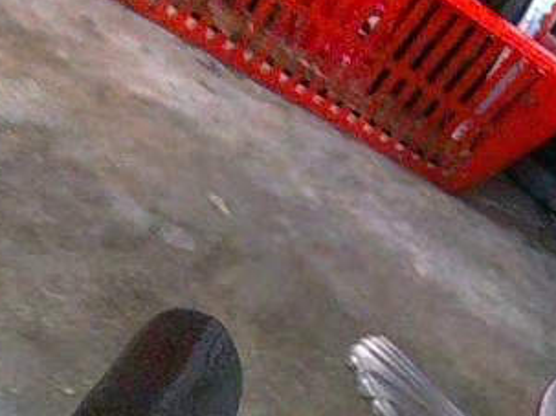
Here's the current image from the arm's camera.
what's the gap in depth from pixel column 19, row 268 to pixel column 355, row 65
178 mm
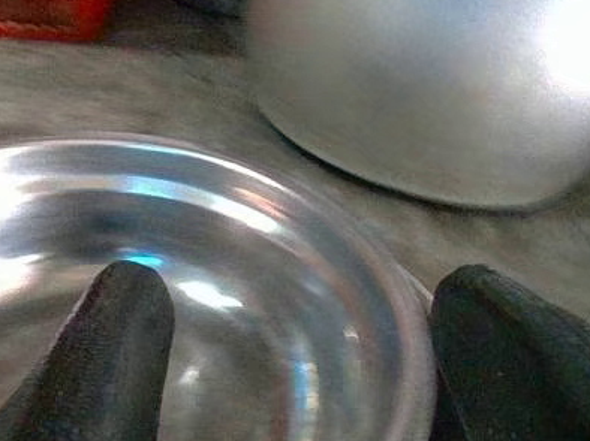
what's the gap in depth from pixel column 473, row 417 to pixel column 372, row 413
45 mm
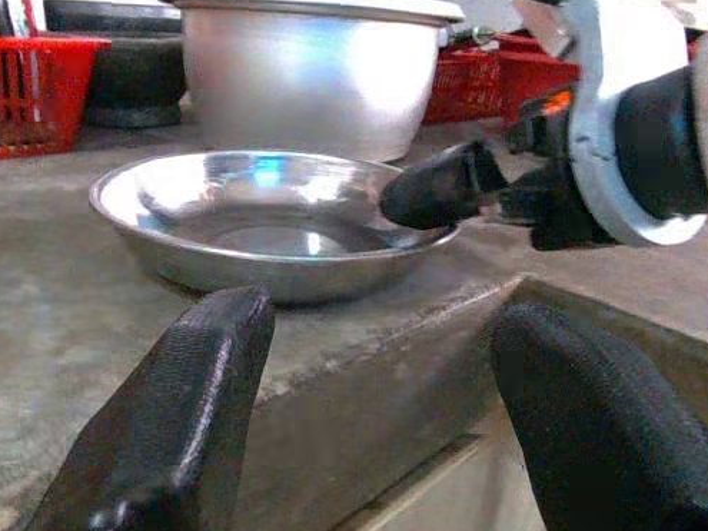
what's the gap in depth from pixel column 538, row 448 to pixel column 638, row 163
97 mm
